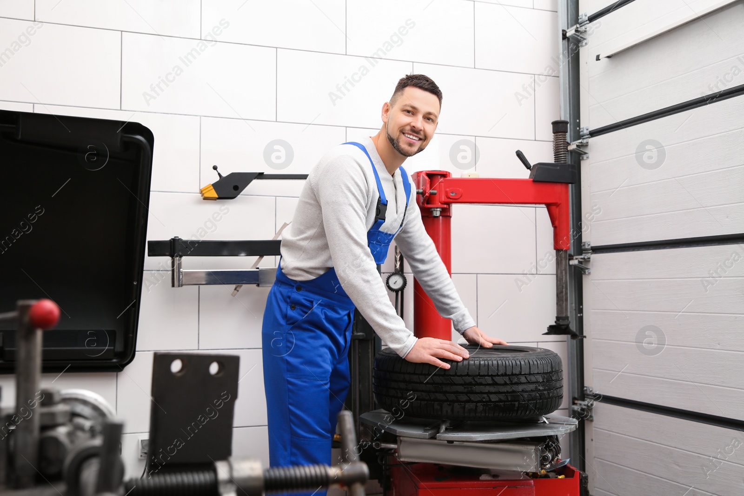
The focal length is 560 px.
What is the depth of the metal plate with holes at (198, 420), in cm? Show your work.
Edges: (191, 352), (191, 471)
True size ≈ 11.7 cm
Size in the image = 471 - 352 = 119 px
Depth = focal length * true size / size in the image = 560 * 11.7 / 119 = 55.1 cm
